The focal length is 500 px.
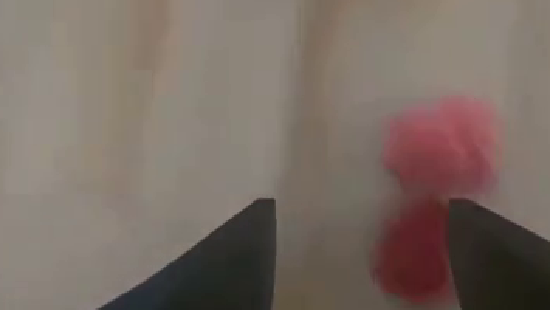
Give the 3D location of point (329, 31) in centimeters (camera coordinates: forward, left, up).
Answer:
(15.5, -1.7, 3.9)

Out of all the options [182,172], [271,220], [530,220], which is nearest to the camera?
[271,220]

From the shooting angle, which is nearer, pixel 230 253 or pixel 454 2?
pixel 230 253

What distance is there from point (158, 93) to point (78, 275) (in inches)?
2.38

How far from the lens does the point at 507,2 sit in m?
0.142

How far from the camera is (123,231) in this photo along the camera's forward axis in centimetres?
15.8

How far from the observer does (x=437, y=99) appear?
0.141 m

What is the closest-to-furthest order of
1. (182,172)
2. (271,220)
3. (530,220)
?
(271,220) → (530,220) → (182,172)

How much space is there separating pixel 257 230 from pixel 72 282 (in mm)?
95

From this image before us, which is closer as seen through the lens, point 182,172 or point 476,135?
point 476,135

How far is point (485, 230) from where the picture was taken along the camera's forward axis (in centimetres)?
8.6

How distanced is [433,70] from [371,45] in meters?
0.020

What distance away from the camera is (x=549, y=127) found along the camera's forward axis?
0.132 m

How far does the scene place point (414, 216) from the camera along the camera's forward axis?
135 mm

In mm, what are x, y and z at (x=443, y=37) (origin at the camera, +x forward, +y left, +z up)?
(145, -51, 35)

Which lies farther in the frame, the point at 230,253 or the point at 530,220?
the point at 530,220

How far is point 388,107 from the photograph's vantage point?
0.475 ft

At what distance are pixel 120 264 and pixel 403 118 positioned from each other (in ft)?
0.310

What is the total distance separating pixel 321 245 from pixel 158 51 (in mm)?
83

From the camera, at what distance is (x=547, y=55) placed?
0.445ft

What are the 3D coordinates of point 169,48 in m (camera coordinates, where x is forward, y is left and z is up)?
(0.168, 0.034, 0.035)

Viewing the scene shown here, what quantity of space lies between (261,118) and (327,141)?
22 millimetres

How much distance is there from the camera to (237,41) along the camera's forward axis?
16.2 centimetres
